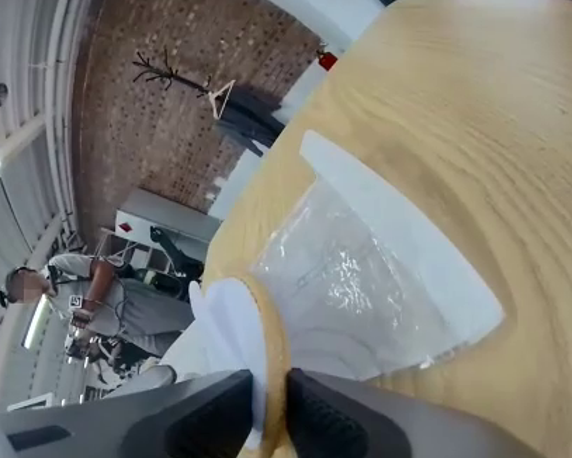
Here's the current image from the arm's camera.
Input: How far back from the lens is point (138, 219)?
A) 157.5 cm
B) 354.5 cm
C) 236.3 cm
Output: C)
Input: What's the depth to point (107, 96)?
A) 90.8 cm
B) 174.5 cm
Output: B)
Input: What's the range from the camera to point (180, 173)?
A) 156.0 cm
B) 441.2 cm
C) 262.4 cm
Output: C)
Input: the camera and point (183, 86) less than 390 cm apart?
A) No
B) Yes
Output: B)
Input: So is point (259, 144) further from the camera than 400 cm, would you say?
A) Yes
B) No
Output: B)
